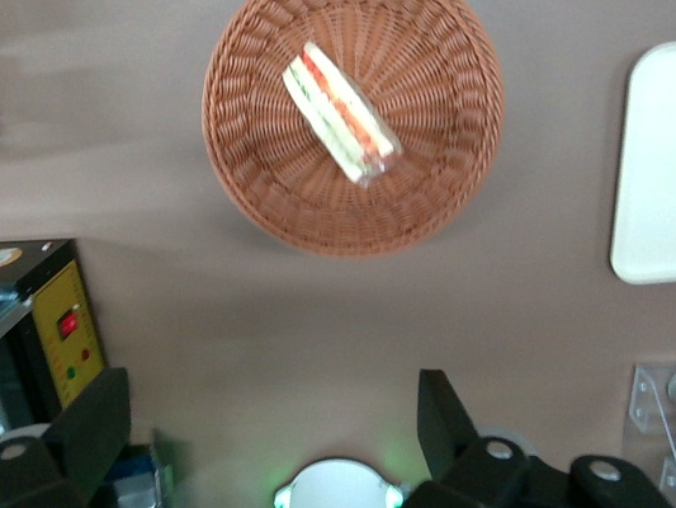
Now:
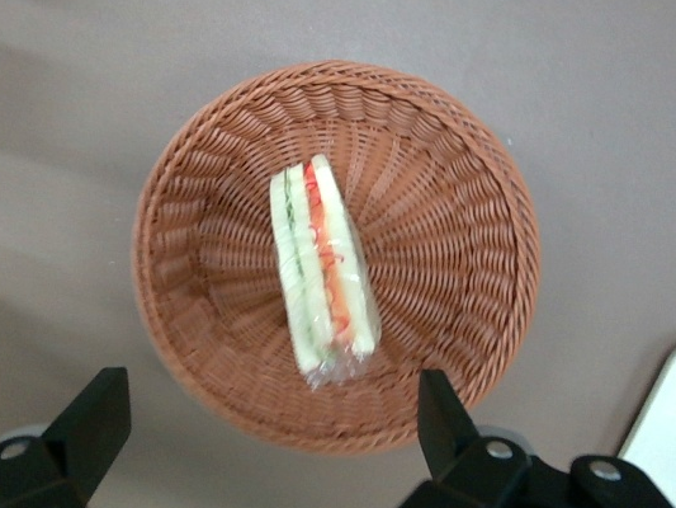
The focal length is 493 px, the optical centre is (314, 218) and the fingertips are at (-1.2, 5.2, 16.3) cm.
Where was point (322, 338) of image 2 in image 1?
[357, 155]
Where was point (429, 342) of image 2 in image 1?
[444, 144]
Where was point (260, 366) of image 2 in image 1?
[333, 213]
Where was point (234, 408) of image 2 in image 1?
[327, 245]
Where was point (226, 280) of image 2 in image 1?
[284, 163]
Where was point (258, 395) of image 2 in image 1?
[339, 231]
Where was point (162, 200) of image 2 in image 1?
[217, 123]
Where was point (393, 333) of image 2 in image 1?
[415, 149]
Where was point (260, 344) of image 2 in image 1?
[327, 198]
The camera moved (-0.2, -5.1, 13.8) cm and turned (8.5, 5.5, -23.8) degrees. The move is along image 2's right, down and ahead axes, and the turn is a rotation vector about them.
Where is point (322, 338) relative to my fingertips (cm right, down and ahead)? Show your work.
Same point in image 1: (357, 155)
Lens distortion: small
With the camera's turn undone = (357, 155) rotated by (-8.5, -5.5, 23.8) degrees = (317, 239)
Disparity in y = 239 − 338 = -99 px
Pixels from centre = 239 − 218 = 21 px
Depth = (focal length × move down − pixels from centre × move ahead) ÷ disparity = (493 × (-5.1) − 21 × 13.8) ÷ (-99) = (-2514.3 − 289.8) ÷ (-99) = -2804.1 ÷ (-99) = 28.3 cm
Right of the camera = (x − centre x) × depth ÷ focal length = (322 − 314) × 28.3 ÷ 493 = 0.5 cm
Down from the camera = (y − centre y) × depth ÷ focal length = (338 − 218) × 28.3 ÷ 493 = 6.9 cm
Offset = (right, down, depth) − fingertips = (0.5, 6.9, 28.3) − (-1.2, 5.2, 16.3) = (1.7, 1.7, 12.0) cm
Between the fingers? no
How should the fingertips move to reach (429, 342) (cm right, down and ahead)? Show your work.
Same point in image 1: (444, 144)
Lens distortion: small
With the camera's turn undone = (444, 144) rotated by (-8.5, -5.5, 23.8) degrees = (399, 264)
Disparity in y = 264 − 342 = -78 px
Pixels from centre = 264 − 218 = 46 px
Depth = (focal length × move down − pixels from centre × move ahead) ÷ disparity = (493 × (-5.1) − 46 × 13.8) ÷ (-78) = (-2514.3 − 634.8) ÷ (-78) = -3149.1 ÷ (-78) = 40.4 cm
Right of the camera = (x − centre x) × depth ÷ focal length = (429 − 314) × 40.4 ÷ 493 = 9.4 cm
Down from the camera = (y − centre y) × depth ÷ focal length = (342 − 218) × 40.4 ÷ 493 = 10.2 cm
Offset = (right, down, depth) − fingertips = (9.4, 10.2, 40.4) − (-1.2, 5.2, 16.3) = (10.6, 5.0, 24.1) cm
Between the fingers? no
